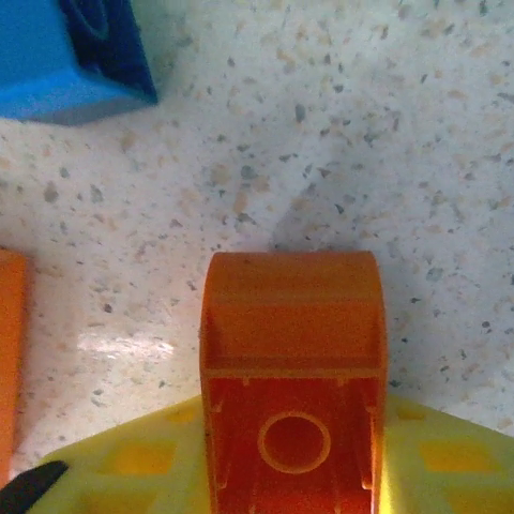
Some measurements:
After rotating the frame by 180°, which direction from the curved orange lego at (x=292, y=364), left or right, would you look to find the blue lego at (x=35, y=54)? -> Right.
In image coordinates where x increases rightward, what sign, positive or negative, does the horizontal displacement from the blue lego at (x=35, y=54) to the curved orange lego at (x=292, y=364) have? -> Positive.
